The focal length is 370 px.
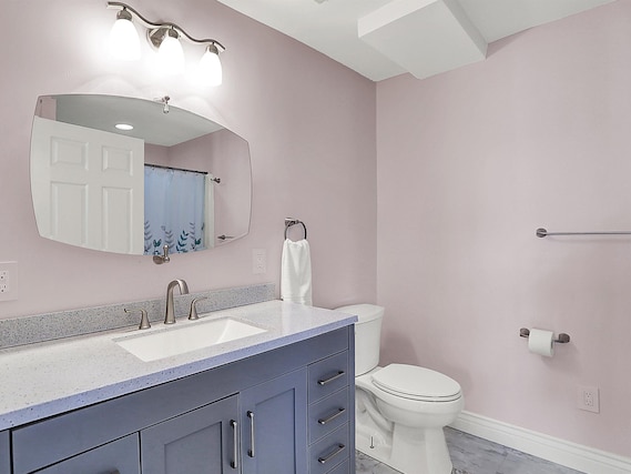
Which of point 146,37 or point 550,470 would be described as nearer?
point 146,37

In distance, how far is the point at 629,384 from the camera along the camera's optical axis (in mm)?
1854

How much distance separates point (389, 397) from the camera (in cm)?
185

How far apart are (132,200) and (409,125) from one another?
6.25 ft

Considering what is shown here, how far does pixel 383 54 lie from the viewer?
7.47 ft

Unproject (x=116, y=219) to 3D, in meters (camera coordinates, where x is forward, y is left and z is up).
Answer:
(1.39, 0.76, 0.07)

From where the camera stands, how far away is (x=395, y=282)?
266cm

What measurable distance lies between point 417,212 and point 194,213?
155cm

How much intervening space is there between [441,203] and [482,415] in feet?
4.35

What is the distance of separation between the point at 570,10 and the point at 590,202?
3.27 ft

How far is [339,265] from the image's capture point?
2434 millimetres

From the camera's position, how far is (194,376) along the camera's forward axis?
1.00m

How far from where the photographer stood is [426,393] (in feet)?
5.86

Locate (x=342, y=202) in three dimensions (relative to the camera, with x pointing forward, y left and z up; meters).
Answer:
(2.45, -0.17, 0.23)

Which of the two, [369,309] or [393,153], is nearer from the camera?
[369,309]

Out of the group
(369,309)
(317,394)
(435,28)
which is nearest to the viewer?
(317,394)

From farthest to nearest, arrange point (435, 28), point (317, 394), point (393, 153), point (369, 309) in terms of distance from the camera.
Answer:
point (393, 153)
point (369, 309)
point (435, 28)
point (317, 394)

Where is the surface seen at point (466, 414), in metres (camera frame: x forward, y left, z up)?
(2.33, -0.93, -1.10)

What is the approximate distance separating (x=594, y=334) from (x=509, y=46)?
1650 millimetres

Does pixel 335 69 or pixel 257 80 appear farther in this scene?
pixel 335 69

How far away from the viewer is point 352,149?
99.9 inches

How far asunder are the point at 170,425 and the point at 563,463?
2.12 metres

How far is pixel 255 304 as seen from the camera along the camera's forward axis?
72.2 inches
